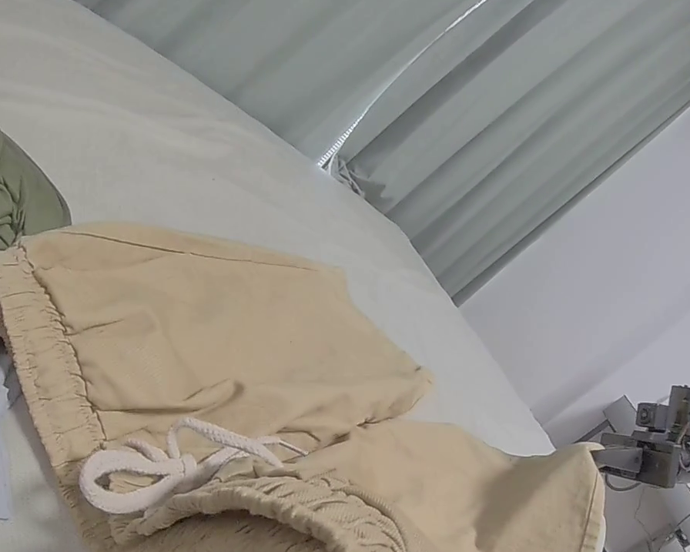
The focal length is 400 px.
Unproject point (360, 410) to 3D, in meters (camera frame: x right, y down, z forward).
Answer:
(0.011, 0.107, 0.306)

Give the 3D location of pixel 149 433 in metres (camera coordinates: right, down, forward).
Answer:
(-0.099, 0.074, 0.178)

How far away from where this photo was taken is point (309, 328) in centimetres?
39.8

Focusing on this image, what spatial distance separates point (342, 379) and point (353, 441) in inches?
2.52

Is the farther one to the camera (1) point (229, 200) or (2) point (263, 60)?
(2) point (263, 60)

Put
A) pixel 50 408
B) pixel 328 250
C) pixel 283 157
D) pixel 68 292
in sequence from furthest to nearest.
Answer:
pixel 283 157
pixel 328 250
pixel 68 292
pixel 50 408

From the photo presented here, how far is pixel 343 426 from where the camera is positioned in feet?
0.932

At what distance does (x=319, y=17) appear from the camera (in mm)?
1118

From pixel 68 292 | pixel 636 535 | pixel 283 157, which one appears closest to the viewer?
pixel 68 292

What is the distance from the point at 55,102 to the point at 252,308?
32.2 cm

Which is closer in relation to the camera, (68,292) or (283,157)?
(68,292)

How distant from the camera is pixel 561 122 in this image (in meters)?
1.717

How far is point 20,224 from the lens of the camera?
0.686 ft

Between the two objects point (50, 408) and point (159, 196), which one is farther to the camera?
point (159, 196)

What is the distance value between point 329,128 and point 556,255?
4.949ft

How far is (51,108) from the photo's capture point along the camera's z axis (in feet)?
1.187

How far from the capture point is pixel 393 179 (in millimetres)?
1655

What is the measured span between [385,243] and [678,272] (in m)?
1.789

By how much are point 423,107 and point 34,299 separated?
4.970 ft

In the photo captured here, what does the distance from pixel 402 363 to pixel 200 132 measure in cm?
51.7

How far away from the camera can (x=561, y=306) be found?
2082 mm

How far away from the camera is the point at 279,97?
4.137 feet

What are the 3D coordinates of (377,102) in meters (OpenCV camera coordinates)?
(0.106, -0.613, 1.397)
